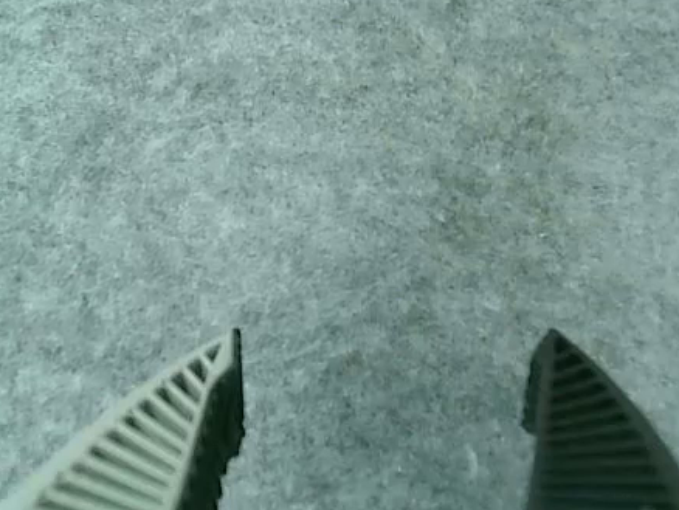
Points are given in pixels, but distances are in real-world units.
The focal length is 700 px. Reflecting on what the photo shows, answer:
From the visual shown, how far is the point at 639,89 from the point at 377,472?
0.481ft

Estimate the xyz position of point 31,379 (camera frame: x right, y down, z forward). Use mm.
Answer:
(-79, 32, 180)

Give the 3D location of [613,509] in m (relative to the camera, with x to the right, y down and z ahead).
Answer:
(0.031, 0.029, 0.083)

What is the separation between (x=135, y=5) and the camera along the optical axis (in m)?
0.211

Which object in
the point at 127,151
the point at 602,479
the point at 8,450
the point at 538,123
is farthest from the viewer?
the point at 538,123

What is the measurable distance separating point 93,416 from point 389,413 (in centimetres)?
7.7

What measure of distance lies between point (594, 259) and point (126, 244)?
0.135m

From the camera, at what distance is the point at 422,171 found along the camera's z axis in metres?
0.210

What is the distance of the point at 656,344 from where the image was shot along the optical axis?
0.674 ft

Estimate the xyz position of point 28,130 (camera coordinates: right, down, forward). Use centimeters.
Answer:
(-8.9, -3.5, 19.6)

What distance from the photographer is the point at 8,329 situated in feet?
0.597

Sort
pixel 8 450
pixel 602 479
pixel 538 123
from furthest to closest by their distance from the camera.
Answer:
pixel 538 123
pixel 8 450
pixel 602 479

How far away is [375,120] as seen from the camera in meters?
0.212

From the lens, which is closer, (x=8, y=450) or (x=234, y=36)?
(x=8, y=450)

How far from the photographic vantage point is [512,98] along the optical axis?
0.221m

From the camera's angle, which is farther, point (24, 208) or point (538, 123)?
point (538, 123)

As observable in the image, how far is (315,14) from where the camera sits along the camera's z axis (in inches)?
8.64

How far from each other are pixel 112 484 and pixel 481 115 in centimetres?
16.4

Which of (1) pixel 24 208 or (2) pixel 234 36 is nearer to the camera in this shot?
(1) pixel 24 208

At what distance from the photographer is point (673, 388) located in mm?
203

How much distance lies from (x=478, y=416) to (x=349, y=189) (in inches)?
2.86

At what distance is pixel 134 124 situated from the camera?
20.1cm
